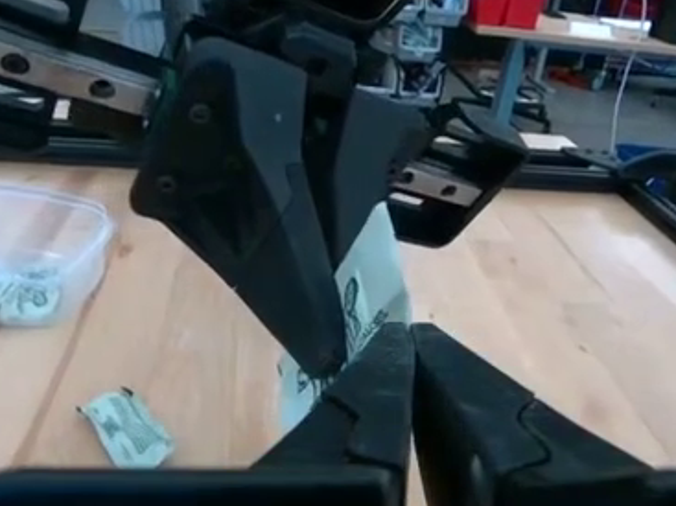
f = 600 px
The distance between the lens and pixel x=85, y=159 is 55.9 cm.
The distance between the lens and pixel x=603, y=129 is 337.5 cm.
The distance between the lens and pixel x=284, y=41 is 16.8 cm.
